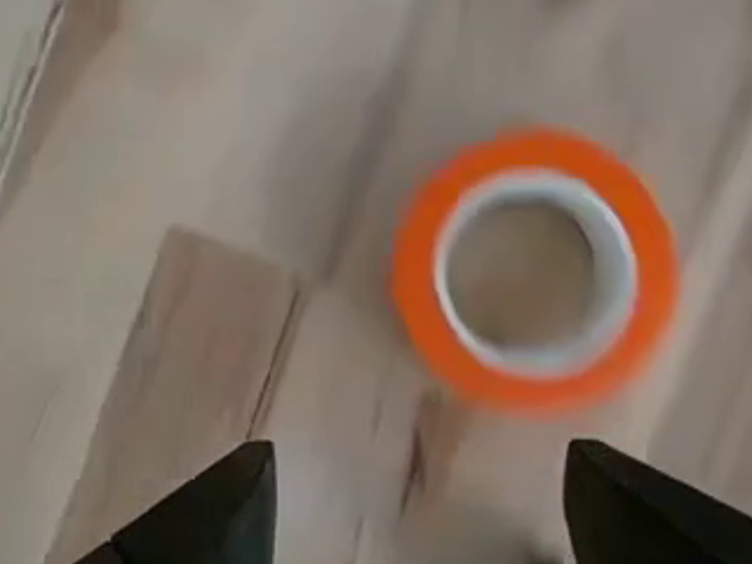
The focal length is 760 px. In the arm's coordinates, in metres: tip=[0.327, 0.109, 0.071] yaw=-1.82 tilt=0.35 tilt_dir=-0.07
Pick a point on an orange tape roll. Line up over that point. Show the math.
Orange tape roll: pixel (534, 269)
Going straight down, the gripper lands at: (422, 408)
Gap right in the image ≈ 0.027 m
Gap up in the image ≈ 0.036 m
Image right, in the arm's axes = (cos(yaw), sin(yaw)) = (cos(-1.82), sin(-1.82)) = (-0.247, -0.969)
Image up, in the arm's axes = (-sin(yaw), cos(yaw)) = (0.969, -0.247)
Move = gap right × image right + gap up × image up = 0.027 × (-0.247, -0.969) + 0.036 × (0.969, -0.247) = (0.028, -0.035) m
Target = tip + move = (0.327, 0.109) + (0.028, -0.035) = (0.355, 0.074) m
Distance to move = √(0.028² + (-0.035)²) = 0.045 m
Lined up before the move (within 0.02 m)? 0.045 ≥ 0.02, so no
